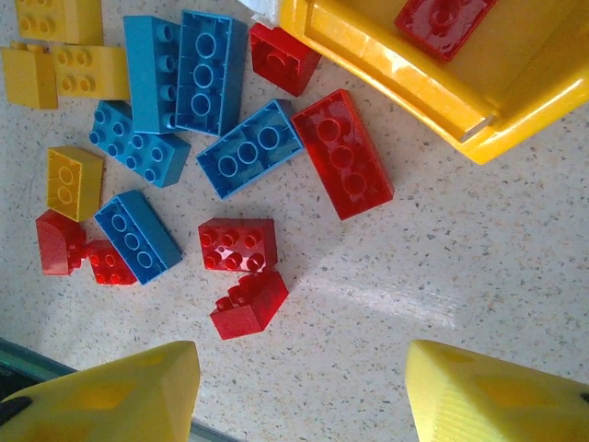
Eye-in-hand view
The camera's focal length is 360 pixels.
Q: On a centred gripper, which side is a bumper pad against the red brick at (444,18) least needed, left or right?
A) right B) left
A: B) left
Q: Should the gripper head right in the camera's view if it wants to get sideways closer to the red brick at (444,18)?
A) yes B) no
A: A) yes
